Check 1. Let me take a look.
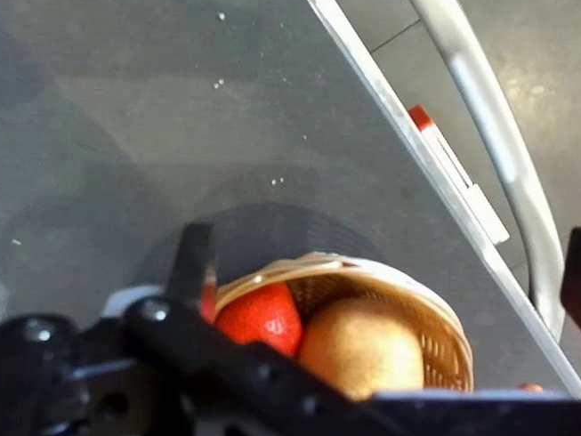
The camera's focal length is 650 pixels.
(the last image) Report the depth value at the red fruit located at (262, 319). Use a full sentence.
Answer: The distance from the camera to the red fruit located at (262, 319) is 31.7 centimetres.
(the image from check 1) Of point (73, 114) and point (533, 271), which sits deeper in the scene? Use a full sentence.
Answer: Of point (73, 114) and point (533, 271), the camera is farther from point (533, 271).
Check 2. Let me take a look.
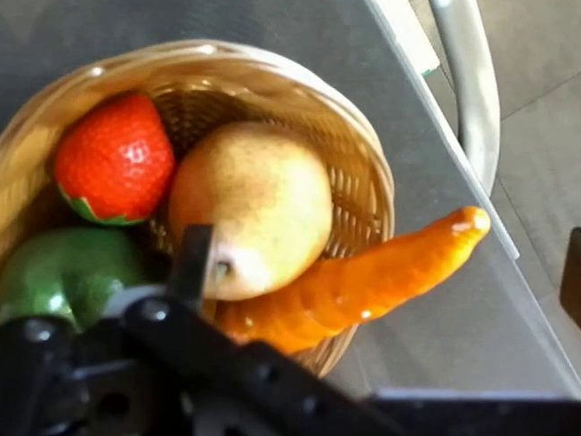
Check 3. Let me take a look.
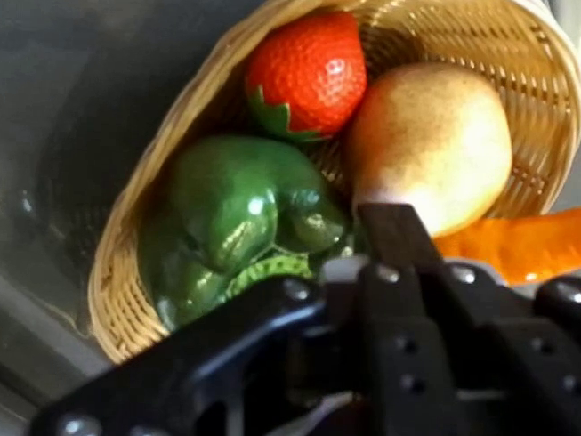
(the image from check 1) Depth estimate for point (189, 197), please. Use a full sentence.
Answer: The scene depth at point (189, 197) is 32.7 centimetres.
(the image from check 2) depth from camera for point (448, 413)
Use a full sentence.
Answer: The distance from the camera to point (448, 413) is 9.5 centimetres.
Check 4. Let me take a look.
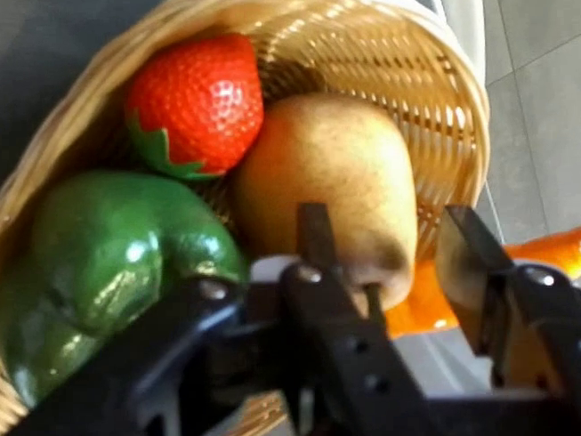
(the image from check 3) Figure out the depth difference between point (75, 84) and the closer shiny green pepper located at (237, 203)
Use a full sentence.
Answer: The depth gap between the shiny green pepper located at (237, 203) and the farther point (75, 84) is 4.8 centimetres.
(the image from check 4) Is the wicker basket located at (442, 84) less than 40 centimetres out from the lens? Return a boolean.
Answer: true
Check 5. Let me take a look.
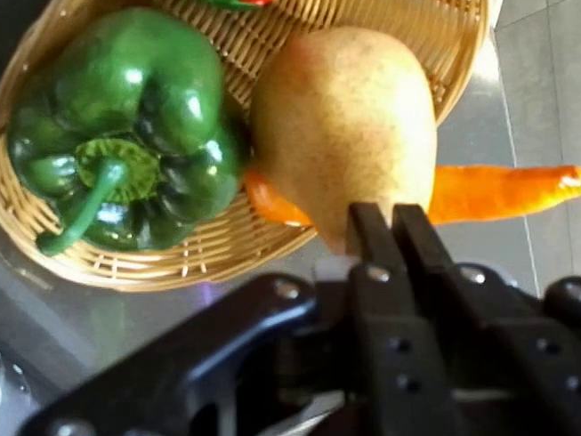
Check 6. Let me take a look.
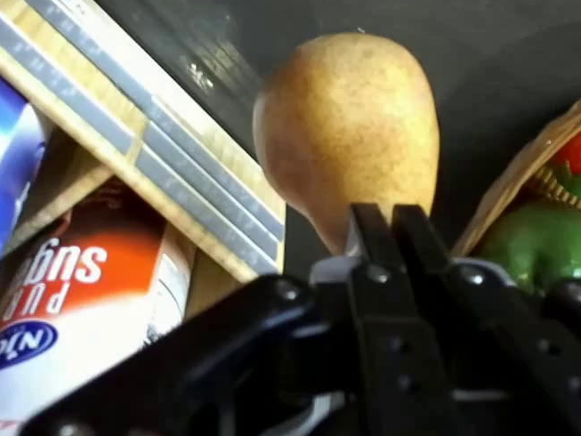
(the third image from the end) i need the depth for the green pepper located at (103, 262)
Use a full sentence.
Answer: The distance from the camera to the green pepper located at (103, 262) comes out to 17.5 centimetres.
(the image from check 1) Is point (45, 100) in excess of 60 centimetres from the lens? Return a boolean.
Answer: false
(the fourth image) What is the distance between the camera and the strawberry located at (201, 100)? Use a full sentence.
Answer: The camera sees the strawberry located at (201, 100) at a depth of 18.8 centimetres.
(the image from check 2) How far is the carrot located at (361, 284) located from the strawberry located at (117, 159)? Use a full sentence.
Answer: The real-world distance between the carrot located at (361, 284) and the strawberry located at (117, 159) is approximately 9.3 centimetres.
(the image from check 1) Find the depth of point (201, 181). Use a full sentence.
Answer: The photo places point (201, 181) at a depth of 32.3 centimetres.
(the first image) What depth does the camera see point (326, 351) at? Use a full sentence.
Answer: In camera coordinates, point (326, 351) has a depth of 31.9 centimetres.
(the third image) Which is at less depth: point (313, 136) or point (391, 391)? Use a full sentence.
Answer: Between point (313, 136) and point (391, 391), the one closer to the camera is point (391, 391).
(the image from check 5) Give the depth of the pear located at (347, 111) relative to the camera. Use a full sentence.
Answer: Relative to the camera, the pear located at (347, 111) sits at a depth of 18.8 centimetres.
